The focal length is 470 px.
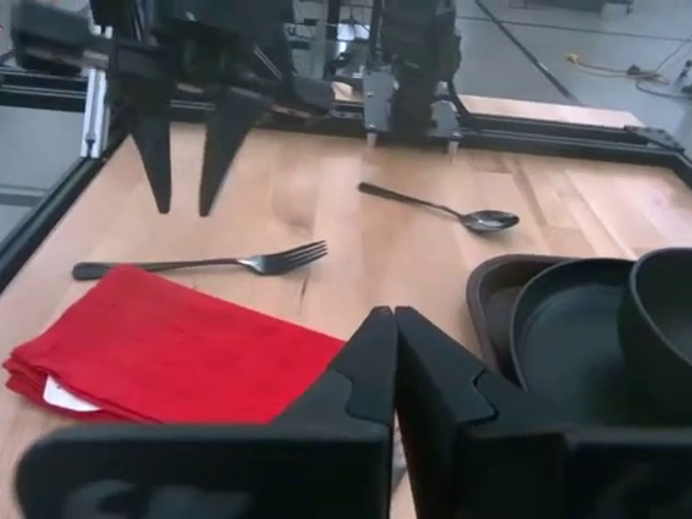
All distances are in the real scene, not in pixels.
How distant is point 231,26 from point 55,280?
0.794ft

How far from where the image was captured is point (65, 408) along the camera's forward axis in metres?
0.275

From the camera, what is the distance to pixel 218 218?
44.7cm

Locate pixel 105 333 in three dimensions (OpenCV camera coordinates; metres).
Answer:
(-0.161, 0.050, 0.313)

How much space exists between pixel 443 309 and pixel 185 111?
415 millimetres

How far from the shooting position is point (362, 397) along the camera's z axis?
6.4 cm

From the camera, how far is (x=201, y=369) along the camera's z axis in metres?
0.306

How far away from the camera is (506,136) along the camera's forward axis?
0.610 metres

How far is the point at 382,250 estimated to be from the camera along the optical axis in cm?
43.4

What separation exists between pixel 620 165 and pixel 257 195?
476 millimetres

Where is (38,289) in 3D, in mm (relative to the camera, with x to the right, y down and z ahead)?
(-237, 23, 358)

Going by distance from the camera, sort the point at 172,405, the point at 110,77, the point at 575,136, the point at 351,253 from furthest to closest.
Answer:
the point at 575,136
the point at 351,253
the point at 172,405
the point at 110,77

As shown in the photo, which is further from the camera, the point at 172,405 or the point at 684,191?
the point at 684,191

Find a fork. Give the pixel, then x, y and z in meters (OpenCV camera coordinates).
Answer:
[208, 265], at (-0.116, 0.006, 0.395)

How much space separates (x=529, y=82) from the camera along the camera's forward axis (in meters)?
3.182

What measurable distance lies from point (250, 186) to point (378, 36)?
9.49 inches

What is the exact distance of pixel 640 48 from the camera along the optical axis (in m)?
3.838

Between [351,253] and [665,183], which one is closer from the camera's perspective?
[351,253]
